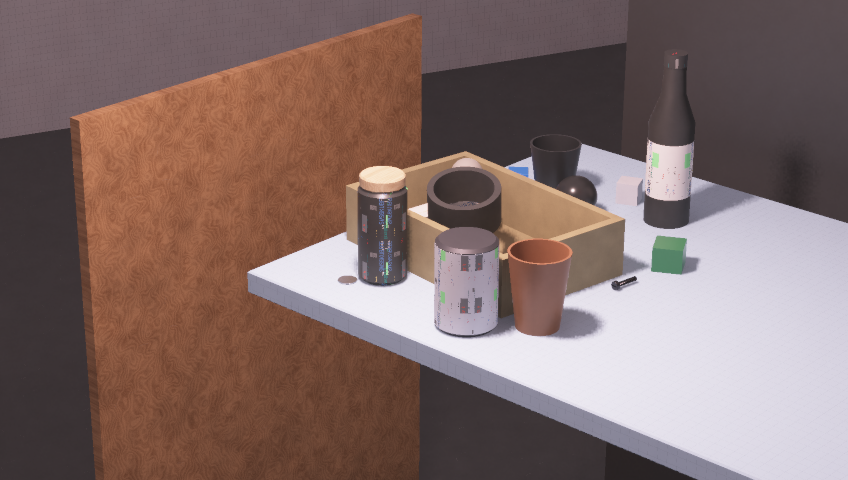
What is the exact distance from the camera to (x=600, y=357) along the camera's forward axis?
83.42 inches

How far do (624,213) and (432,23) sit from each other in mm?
3560

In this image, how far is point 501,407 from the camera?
3.98 meters

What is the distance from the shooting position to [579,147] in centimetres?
252.0

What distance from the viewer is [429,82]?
235.09 inches

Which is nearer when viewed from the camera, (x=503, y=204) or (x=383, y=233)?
(x=383, y=233)

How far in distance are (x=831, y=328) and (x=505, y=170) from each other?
1.599 ft

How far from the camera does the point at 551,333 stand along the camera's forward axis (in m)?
2.17

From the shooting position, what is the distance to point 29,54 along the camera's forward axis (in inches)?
213.51

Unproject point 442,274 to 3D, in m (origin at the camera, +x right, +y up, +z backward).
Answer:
(0.021, -0.039, -2.142)

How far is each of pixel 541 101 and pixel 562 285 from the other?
12.130 ft

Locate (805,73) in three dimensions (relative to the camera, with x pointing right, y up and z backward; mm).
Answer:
(533, 233, -2632)

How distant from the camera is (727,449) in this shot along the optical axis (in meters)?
1.93

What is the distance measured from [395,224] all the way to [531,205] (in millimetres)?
231

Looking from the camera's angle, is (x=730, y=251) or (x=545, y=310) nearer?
(x=545, y=310)

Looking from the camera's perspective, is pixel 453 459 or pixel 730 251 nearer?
pixel 730 251

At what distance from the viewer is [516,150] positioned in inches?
212.97
